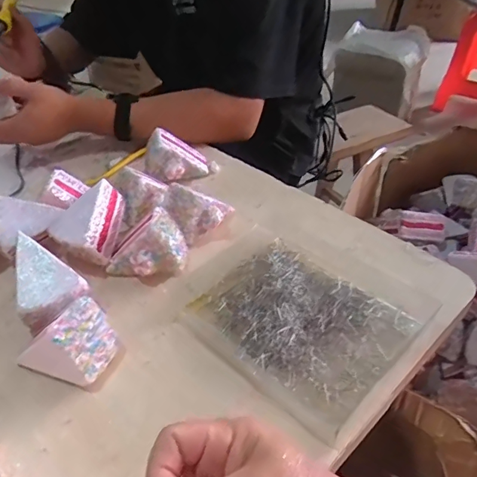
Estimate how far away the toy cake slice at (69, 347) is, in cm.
43.1
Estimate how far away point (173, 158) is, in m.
0.641
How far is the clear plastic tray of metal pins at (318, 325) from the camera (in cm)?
47.5
